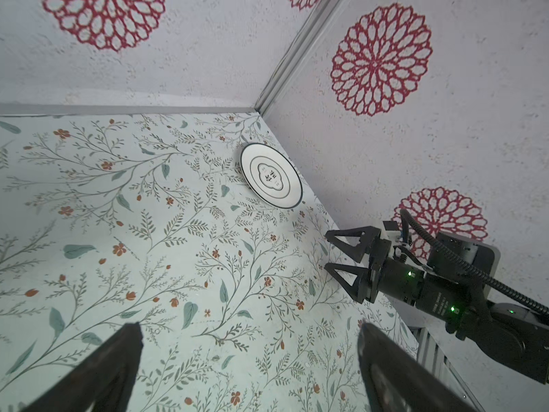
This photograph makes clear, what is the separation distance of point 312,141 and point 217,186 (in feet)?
1.191

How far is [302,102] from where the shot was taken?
0.686 metres

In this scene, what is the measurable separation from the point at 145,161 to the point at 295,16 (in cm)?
48.0

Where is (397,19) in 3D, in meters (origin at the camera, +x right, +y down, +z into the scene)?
(0.258, -0.372, 0.520)

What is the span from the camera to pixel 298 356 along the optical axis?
14.80 inches

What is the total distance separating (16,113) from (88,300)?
0.283 metres

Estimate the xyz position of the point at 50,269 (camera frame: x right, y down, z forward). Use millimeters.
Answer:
(-257, 68, 236)

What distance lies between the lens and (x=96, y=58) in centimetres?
34.7

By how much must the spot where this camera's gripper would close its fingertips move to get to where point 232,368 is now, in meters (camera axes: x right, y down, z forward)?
(-0.046, 0.155, 0.212)

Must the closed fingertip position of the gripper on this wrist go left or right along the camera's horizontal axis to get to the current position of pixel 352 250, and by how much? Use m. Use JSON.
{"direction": "right", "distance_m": 0.137}

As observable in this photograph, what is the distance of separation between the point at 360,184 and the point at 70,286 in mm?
638

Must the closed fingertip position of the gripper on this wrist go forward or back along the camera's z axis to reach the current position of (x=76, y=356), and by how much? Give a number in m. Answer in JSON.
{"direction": "forward", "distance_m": 0.123}

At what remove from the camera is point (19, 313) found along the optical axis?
204 mm

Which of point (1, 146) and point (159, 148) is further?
point (159, 148)

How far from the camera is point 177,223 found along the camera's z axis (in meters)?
0.360

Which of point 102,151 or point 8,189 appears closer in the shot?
point 8,189

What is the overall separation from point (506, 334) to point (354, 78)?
1.745 ft

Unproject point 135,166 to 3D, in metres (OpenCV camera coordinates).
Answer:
(-0.235, -0.063, 0.363)

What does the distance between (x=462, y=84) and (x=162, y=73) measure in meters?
0.598

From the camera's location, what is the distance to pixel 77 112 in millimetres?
350

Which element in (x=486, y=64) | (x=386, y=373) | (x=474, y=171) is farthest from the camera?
(x=474, y=171)

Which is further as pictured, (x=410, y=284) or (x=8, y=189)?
(x=410, y=284)

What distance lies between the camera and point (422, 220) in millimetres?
596

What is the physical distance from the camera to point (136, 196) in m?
0.339

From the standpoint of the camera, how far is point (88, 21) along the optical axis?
30.4cm

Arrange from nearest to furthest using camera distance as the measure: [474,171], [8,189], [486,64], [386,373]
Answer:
[386,373] < [8,189] < [486,64] < [474,171]

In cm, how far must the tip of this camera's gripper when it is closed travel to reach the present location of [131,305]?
25.1
